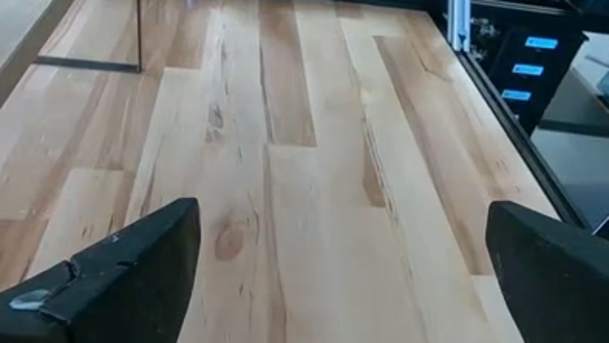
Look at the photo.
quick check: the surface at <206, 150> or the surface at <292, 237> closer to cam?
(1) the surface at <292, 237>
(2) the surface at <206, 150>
1
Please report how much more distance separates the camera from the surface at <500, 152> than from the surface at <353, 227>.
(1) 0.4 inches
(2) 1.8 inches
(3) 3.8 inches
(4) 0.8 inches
3
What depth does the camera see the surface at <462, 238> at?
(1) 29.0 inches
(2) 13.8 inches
2
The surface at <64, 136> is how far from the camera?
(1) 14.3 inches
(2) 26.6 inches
1
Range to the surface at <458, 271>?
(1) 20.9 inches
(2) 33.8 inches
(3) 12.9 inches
3
